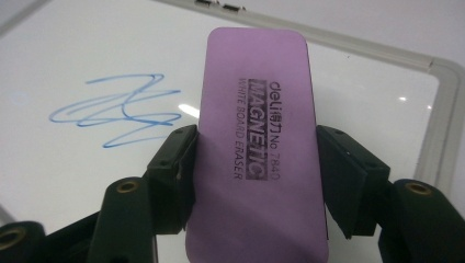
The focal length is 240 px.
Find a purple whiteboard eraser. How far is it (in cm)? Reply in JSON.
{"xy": [257, 221], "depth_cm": 8.2}
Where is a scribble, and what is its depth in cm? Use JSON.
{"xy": [101, 111], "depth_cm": 20.1}
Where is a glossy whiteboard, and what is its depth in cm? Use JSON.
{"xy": [102, 63], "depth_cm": 23.0}
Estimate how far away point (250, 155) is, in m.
0.091
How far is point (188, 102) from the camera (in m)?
0.192
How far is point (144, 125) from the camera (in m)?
0.188
